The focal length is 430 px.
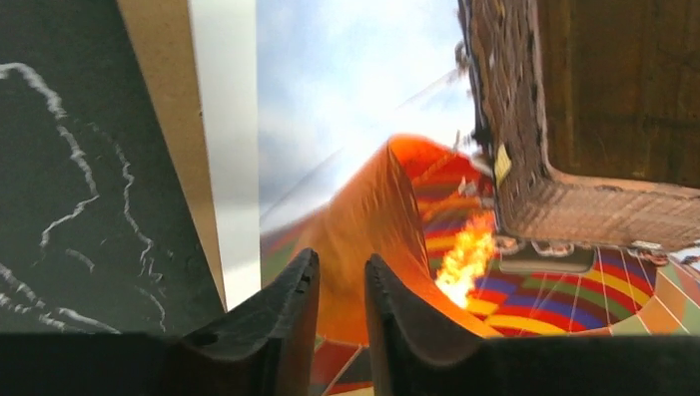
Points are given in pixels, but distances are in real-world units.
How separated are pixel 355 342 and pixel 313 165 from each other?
0.142 m

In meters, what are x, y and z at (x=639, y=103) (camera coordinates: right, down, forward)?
(0.078, -0.026, 0.117)

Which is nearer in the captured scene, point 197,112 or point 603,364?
point 603,364

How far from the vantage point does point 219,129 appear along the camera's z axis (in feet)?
0.446

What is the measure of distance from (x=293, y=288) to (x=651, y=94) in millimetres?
108

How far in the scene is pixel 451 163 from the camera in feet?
0.543

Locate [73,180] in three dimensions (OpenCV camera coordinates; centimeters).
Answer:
(-9.1, -0.6, 14.0)

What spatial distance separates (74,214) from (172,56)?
7.4cm

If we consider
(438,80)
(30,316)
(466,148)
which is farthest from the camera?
(30,316)

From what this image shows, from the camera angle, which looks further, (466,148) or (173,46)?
(466,148)

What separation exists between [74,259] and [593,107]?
187 mm

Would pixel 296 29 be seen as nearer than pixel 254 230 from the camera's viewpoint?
Yes

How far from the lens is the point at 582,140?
125 millimetres

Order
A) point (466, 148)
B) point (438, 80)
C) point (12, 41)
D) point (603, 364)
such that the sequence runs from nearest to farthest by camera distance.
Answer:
point (603, 364)
point (12, 41)
point (438, 80)
point (466, 148)

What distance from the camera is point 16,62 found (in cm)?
11.1

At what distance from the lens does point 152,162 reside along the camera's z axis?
0.467 ft

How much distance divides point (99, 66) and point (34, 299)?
0.116 m

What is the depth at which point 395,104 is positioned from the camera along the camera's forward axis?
143 mm

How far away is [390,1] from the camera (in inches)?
4.65

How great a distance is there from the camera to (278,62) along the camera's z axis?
12.5 cm

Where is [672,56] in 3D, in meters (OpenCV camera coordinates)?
(0.081, -0.036, 0.108)

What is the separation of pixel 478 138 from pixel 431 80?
0.033 meters

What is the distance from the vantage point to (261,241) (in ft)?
0.581
